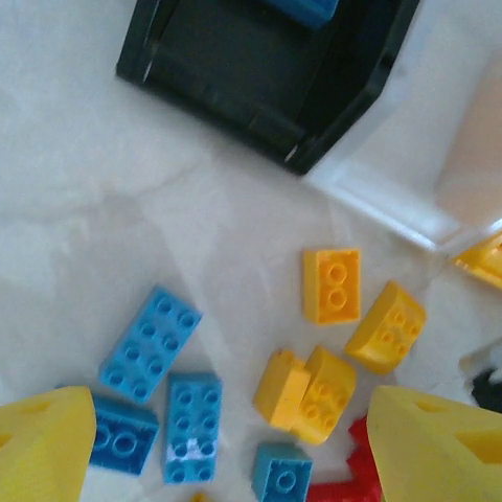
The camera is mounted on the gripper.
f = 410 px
From the camera's view, which way would the blue bricks have to be slid to move it toward the gripper, left or right?
right
Which half of the photo would you search to find the blue bricks, right or left?
left
